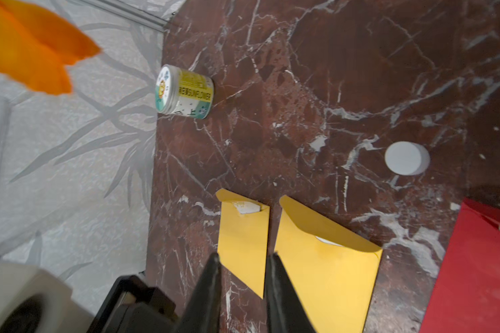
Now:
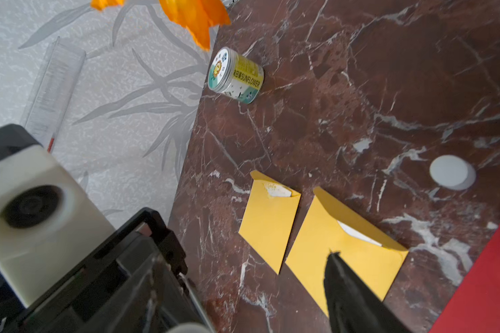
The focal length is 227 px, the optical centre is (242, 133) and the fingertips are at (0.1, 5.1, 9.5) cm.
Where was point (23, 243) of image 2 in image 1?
out of view
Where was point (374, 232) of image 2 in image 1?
[346, 236]
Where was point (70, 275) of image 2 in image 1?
out of view
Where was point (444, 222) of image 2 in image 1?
[410, 211]
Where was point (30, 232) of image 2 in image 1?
out of view
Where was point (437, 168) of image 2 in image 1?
[391, 157]
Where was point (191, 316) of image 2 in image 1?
out of view
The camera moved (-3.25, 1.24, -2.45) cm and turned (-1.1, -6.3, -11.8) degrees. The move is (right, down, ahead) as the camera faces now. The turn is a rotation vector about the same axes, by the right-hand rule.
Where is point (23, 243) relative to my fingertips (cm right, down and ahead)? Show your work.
Same point in image 1: out of view, so can't triangulate
Depth by eye ≈ 9.2 cm
Right of the camera ≈ -8.9 cm
Down from the camera ≈ 4.2 cm
Offset = (right, down, depth) - fingertips = (-8.9, 4.2, 9.2) - (0.1, 5.1, 9.5) = (-9.0, -0.9, -0.3) cm
Between the fingers? no
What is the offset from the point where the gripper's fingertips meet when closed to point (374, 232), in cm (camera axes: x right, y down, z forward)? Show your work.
Same point in image 1: (346, 236)
Lens distortion: small
Corrected for the turn = (346, 236) rotated by (1.1, 6.3, 11.8) degrees = (352, 259)
Parallax in y = 259 - 232 = 27 px
Pixels from centre = 259 - 133 = 126 px
Depth = (focal length · move down - pixels from centre · move ahead) / parallax = (227 · 1.24 - 126 · (-2.45)) / 27 = (281.48 - (-308.7)) / 27 = 590.18 / 27 = 21.9 cm
Right of the camera ≈ 12.8 cm
Down from the camera ≈ 9.0 cm
Offset = (right, down, depth) - fingertips = (12.8, 9.0, 21.9) - (0.1, 5.1, 9.5) = (12.7, 3.9, 12.4) cm
Between the fingers? no
